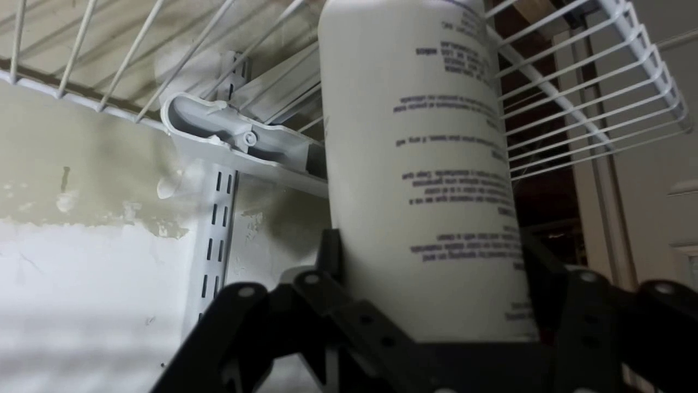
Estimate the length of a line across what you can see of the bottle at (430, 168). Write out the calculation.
True size ≈ 6.6 cm
Edge pixels: (329, 185), (506, 156)
Size in the image = √((506 - 329)² + (185 - 156)²) = 179 px
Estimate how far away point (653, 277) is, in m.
1.218
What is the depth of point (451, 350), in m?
0.092
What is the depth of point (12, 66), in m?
0.245
